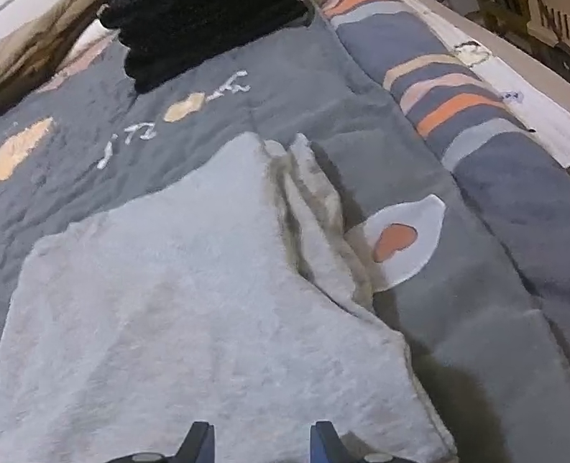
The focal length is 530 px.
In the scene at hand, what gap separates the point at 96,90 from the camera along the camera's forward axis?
941 millimetres

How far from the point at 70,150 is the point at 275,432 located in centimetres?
65.7

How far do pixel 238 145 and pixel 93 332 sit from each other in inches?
6.35

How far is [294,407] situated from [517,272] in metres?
0.115

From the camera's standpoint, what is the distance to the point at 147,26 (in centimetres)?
70.5

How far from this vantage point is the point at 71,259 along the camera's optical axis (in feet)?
1.238

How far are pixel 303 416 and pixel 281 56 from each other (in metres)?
0.520

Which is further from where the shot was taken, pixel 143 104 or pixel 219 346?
pixel 143 104

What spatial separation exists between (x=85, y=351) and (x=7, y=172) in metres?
0.724

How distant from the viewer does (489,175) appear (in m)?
0.284

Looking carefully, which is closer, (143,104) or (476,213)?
(476,213)

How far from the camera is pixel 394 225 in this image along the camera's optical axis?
28.9 centimetres

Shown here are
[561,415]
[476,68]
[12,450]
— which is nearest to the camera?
[561,415]

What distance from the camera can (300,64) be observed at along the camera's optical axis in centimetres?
56.4

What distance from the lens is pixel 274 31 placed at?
71.1cm

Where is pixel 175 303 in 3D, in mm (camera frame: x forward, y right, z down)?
(275, -58, 37)

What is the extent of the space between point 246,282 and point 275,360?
54 millimetres

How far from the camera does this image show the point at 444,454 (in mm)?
134

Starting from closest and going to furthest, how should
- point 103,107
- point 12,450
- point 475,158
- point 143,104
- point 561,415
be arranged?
1. point 561,415
2. point 12,450
3. point 475,158
4. point 143,104
5. point 103,107

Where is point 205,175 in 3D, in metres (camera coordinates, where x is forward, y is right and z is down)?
(0.370, -0.055, -0.039)

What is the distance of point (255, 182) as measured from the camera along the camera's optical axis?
320 mm

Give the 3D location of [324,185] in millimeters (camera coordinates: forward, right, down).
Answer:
(325, 24, -28)
